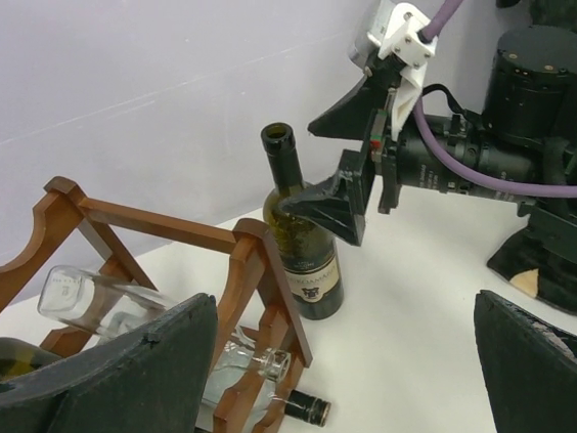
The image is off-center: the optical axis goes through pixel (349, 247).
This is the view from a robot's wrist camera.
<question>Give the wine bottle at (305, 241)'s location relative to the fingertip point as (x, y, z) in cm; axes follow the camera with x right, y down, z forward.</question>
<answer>-4.6, -2.5, 33.0</answer>
